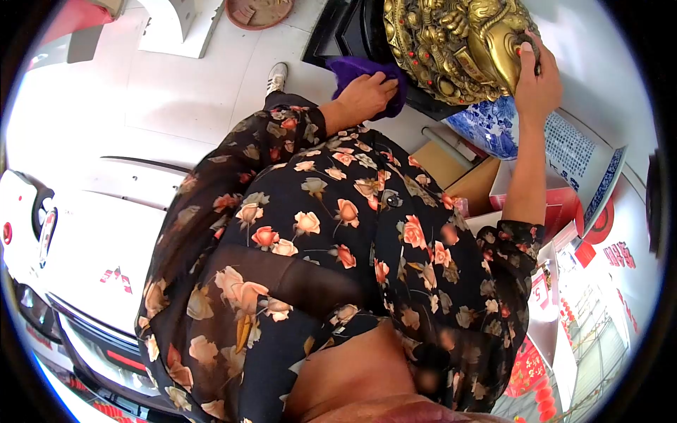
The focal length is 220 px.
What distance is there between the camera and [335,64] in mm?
446

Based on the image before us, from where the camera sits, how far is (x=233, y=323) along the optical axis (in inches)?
4.54

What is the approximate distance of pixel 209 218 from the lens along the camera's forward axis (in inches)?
6.57

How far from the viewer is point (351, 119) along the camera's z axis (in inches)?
15.01

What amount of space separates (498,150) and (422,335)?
26.12 inches

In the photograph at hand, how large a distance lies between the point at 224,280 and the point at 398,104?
43.0 cm

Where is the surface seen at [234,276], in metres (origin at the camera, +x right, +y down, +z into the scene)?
(-0.066, 0.049, 0.132)

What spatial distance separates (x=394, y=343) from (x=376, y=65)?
0.461m

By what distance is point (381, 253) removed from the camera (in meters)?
0.177

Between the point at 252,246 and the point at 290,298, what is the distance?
4.5 centimetres

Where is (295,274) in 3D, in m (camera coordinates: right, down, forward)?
(-0.025, 0.049, 0.145)

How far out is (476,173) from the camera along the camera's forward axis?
83.9 centimetres

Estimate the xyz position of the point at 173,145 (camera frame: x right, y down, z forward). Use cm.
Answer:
(-110.3, -41.5, 117.9)

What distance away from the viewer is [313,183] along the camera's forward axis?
186mm

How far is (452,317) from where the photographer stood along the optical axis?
160mm

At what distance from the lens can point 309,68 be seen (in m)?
1.098
